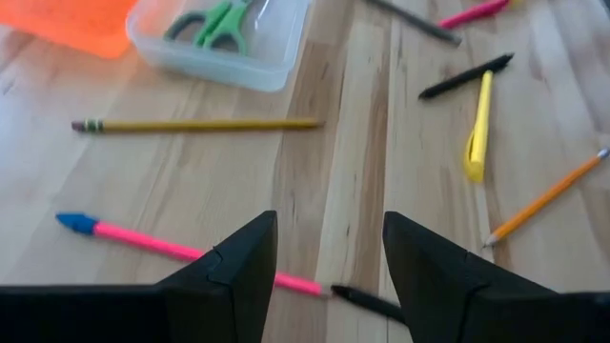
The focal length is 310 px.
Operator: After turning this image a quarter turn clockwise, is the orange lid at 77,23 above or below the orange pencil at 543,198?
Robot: above
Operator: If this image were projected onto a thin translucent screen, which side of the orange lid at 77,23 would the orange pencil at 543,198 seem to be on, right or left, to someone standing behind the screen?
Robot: left
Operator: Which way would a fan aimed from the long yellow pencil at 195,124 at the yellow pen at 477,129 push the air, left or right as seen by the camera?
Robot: right
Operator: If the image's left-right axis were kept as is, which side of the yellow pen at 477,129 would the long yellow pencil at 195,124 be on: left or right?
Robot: left
